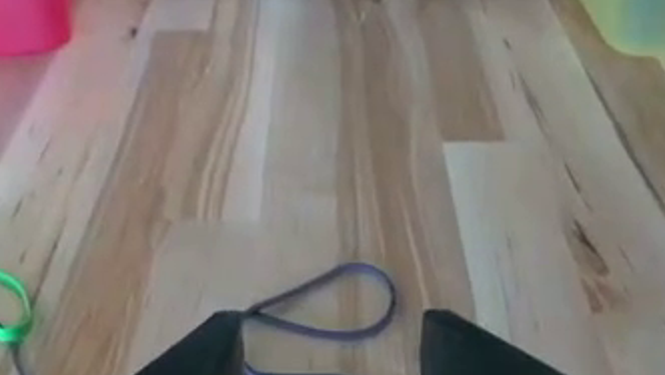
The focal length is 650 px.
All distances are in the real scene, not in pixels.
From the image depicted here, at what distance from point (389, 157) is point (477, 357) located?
0.789 ft

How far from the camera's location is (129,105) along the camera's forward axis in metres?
0.352

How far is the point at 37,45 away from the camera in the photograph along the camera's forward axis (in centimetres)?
38.6

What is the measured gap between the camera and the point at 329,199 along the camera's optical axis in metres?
0.299

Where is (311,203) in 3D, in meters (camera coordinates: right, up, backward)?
(-0.010, -0.008, -0.298)

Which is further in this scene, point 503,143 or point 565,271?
point 503,143

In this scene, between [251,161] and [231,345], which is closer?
[231,345]

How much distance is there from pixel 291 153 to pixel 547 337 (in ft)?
0.481

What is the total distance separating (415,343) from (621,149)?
6.27 inches

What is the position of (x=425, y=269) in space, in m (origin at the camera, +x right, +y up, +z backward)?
(0.038, -0.034, -0.269)

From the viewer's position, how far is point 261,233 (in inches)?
11.14

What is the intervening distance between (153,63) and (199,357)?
32.9cm

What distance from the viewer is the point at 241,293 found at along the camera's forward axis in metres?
0.258

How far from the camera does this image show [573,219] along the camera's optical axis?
0.293m

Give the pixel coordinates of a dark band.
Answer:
(325, 297)

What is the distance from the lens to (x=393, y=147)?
329 millimetres

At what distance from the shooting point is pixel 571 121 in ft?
1.134

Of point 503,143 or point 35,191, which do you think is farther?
point 503,143
